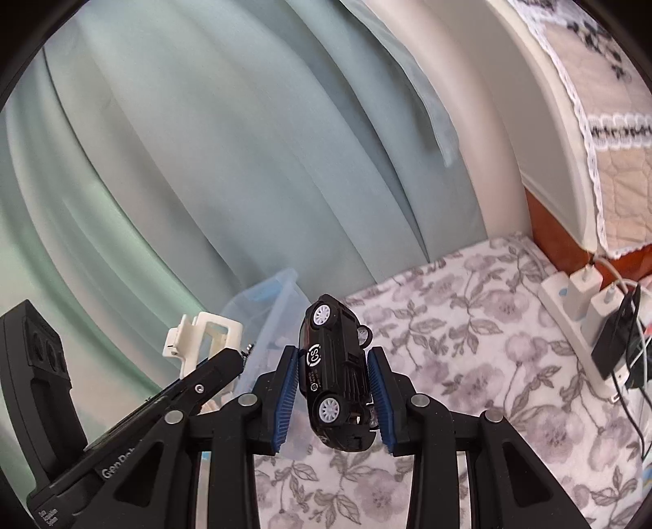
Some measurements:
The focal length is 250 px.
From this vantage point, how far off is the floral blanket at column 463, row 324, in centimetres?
The floral blanket at column 463, row 324 sits about 31.9 cm away.
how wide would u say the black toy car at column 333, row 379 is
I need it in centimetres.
About 2.8 cm.
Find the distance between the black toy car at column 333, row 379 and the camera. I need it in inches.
Roughly 3.4 in from the viewpoint.
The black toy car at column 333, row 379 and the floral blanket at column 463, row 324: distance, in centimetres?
Around 30.0 cm, point to point.
